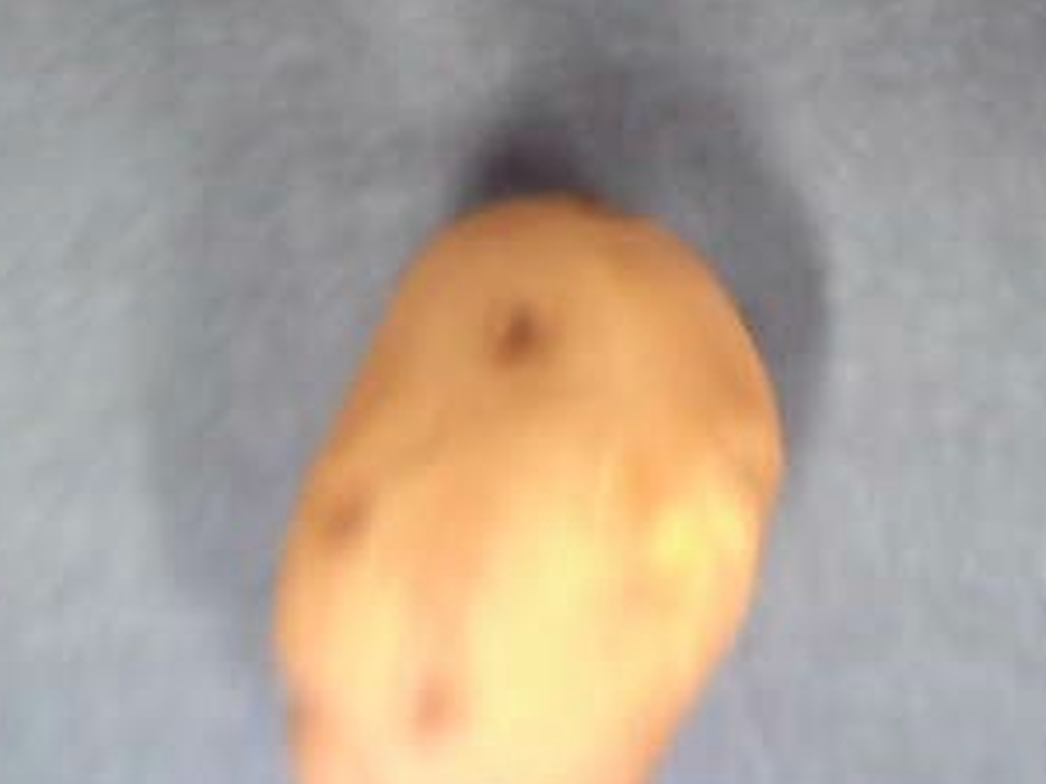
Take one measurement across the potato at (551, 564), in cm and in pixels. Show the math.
Real span: about 6.0 cm
Edge pixels: (318, 454), (726, 647)
Apparent span = sqrt((726 - 318)^2 + (647 - 454)^2) = 451 px
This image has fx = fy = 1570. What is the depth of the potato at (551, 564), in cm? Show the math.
Distance from the camera = focal length * real span / apparent span = 1570 * 6.0 / 451 = 20.9 cm
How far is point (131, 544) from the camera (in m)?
0.257
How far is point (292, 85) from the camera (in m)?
0.241
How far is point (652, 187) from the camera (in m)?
0.238
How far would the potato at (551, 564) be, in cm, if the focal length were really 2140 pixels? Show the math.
Distance from the camera = focal length * real span / apparent span = 2140 * 6.0 / 451 = 28.5 cm
